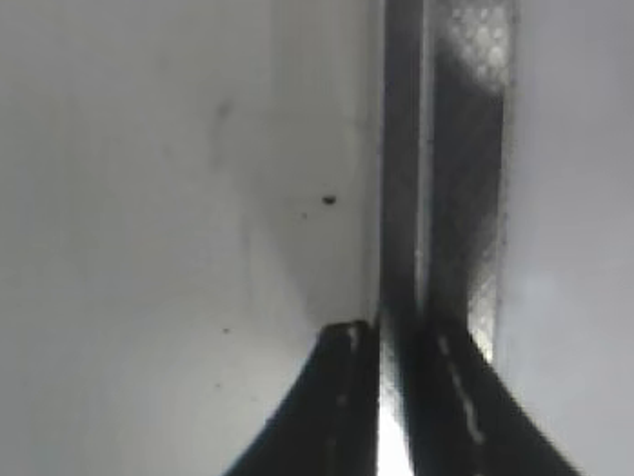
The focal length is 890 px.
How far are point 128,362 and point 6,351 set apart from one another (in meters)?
0.016

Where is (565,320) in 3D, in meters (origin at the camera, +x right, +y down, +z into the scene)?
(0.034, 0.011, 0.122)

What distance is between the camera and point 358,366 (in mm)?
104

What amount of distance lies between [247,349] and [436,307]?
0.087ft

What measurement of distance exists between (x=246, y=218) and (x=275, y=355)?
2.0 centimetres

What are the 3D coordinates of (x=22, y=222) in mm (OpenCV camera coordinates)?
(-38, -2, 117)

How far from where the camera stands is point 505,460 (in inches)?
3.32

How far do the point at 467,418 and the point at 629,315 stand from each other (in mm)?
41

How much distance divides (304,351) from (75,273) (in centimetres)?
3.2

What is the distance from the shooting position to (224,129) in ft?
0.365

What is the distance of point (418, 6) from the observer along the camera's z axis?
0.337 feet

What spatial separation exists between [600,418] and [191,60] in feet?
0.247

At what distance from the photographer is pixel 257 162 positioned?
113mm

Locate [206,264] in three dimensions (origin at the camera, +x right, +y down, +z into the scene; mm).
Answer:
(-14, 3, 119)

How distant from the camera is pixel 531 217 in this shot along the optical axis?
0.377 ft

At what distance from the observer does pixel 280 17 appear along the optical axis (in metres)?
0.105

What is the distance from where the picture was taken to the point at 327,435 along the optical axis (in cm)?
9.0

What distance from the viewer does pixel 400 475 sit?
126 millimetres
